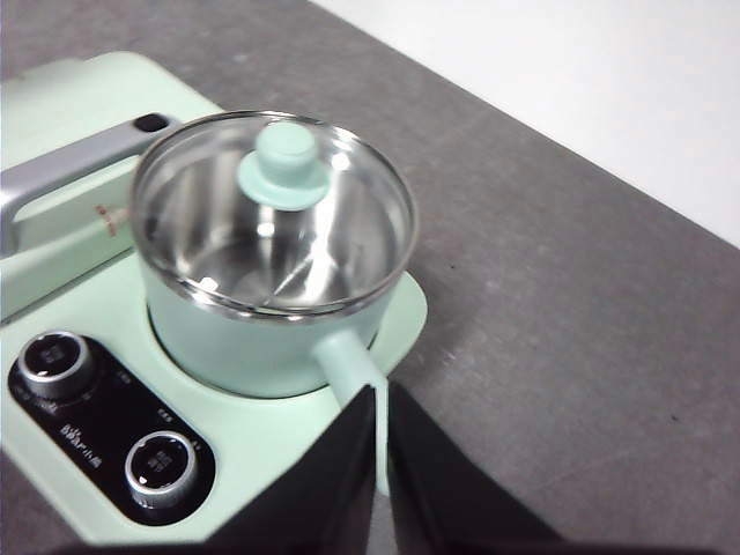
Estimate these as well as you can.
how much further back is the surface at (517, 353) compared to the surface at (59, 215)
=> 0.130 m
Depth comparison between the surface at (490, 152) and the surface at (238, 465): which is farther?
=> the surface at (490, 152)
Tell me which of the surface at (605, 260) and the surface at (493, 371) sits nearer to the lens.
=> the surface at (493, 371)
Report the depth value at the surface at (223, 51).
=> 0.633 m
